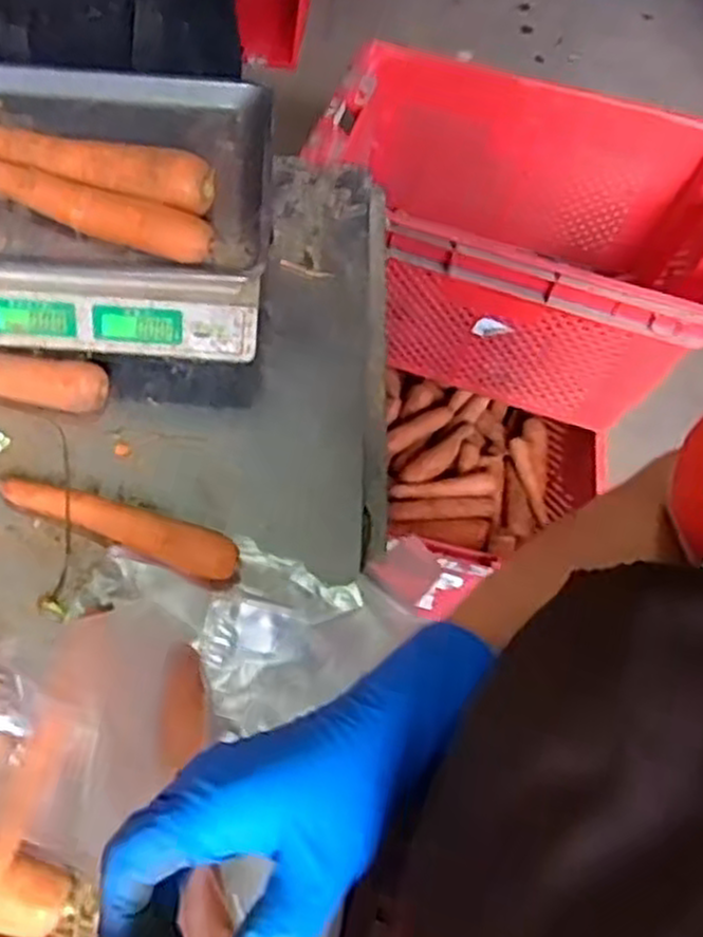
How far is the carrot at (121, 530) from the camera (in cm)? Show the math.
Edges: (0, 488), (240, 567)
Physical size ≈ 18.4 cm
Apparent size = √((240 − 0)² + (567 − 488)²) = 253 px
Focal length ≈ 810 px
Depth = focal length × physical size ÷ apparent size = 810 × 18.4 ÷ 253 = 58.9 cm
